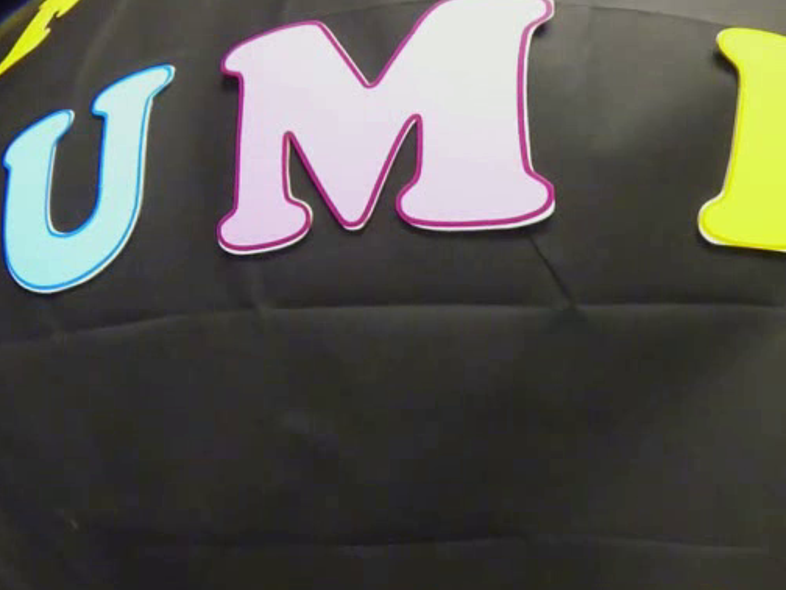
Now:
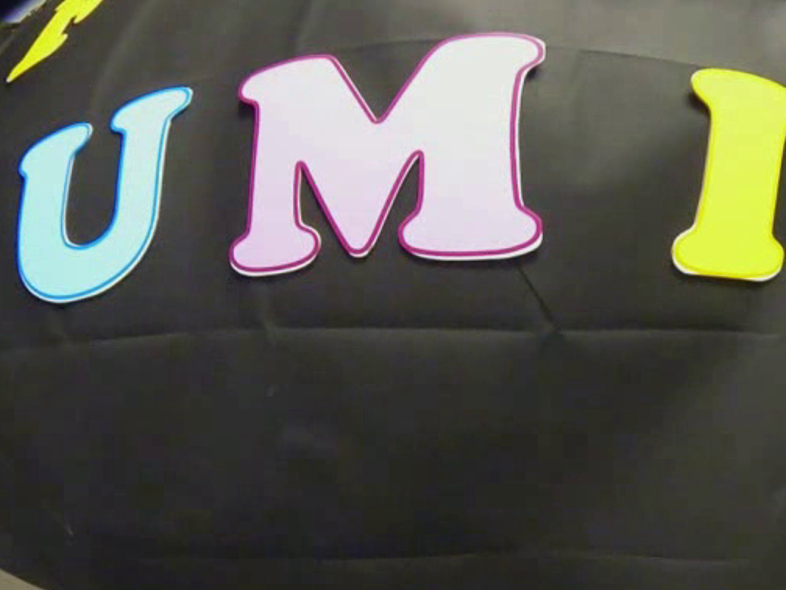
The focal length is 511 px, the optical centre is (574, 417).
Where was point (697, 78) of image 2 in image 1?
[723, 37]
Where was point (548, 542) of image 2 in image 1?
[562, 528]
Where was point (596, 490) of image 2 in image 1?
[613, 475]
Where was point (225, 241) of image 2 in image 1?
[212, 219]
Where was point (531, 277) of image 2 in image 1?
[543, 248]
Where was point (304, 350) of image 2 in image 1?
[301, 331]
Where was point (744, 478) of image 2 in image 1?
[770, 462]
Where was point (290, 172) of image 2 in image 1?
[278, 143]
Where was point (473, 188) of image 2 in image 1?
[477, 152]
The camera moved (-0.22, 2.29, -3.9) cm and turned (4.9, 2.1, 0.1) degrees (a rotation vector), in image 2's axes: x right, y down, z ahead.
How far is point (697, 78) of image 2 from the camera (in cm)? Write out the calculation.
Match in image 1: (723, 37)
Lens distortion: too large to triangulate
Depth ≈ 44.8 cm
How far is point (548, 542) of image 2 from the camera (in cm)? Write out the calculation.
Match in image 1: (562, 528)
Lens distortion: too large to triangulate
Depth ≈ 60.9 cm
